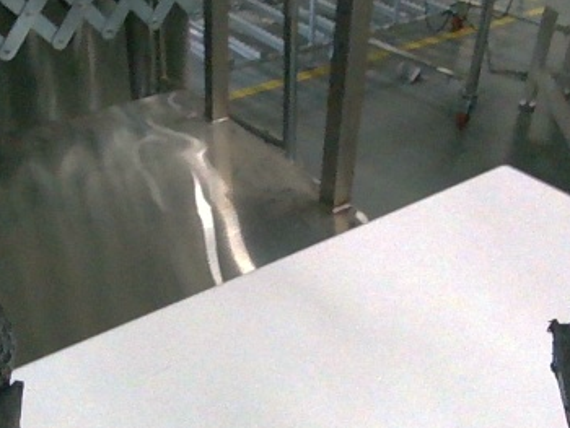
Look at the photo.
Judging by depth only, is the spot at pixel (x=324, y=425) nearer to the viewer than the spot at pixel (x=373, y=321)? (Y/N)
Y
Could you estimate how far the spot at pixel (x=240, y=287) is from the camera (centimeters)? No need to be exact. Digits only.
53
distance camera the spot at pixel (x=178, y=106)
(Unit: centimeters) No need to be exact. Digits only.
144
